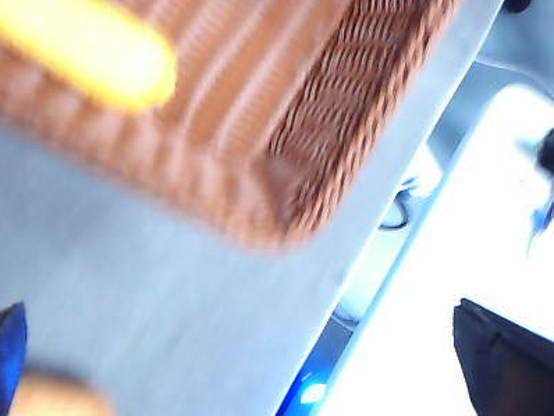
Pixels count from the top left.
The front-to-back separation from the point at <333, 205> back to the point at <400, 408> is 9.9cm.
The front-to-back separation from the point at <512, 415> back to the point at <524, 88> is 44.4cm.
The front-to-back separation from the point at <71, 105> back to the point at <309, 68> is 7.5cm.
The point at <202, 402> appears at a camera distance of 41.9cm.
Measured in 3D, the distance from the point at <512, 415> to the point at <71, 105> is 31.6cm.
